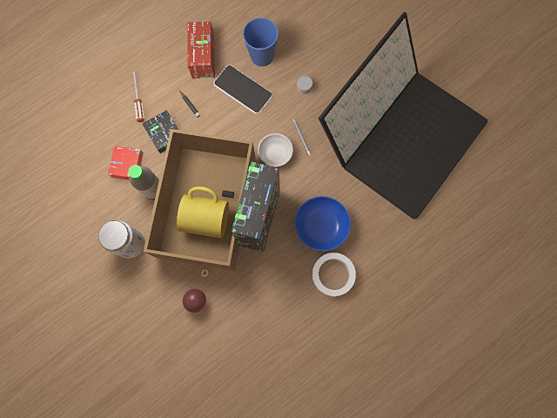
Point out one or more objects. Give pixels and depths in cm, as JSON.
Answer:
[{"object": "box", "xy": [201, 50], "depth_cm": 129.1}, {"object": "mug", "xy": [203, 214], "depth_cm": 117.1}, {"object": "laptop", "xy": [399, 125], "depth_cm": 130.0}]

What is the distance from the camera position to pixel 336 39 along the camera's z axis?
1371mm

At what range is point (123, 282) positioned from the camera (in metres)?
1.232

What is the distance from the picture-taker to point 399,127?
1.299 m

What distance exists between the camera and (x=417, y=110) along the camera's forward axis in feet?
4.298

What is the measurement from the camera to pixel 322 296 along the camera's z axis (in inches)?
48.01

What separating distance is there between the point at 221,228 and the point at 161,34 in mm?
598

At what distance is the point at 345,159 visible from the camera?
1.262 meters

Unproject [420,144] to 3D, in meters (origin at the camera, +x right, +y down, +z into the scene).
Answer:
(0.369, -0.168, 1.288)

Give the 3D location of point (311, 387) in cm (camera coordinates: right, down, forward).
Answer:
(7.7, 42.1, 117.4)

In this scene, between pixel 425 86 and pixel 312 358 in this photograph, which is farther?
pixel 425 86

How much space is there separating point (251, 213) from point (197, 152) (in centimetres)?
32.9

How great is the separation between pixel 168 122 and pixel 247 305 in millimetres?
513

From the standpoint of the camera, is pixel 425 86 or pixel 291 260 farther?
pixel 425 86

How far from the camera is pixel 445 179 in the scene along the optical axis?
4.163 feet

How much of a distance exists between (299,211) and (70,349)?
64.8 cm

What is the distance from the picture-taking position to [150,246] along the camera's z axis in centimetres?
115.7
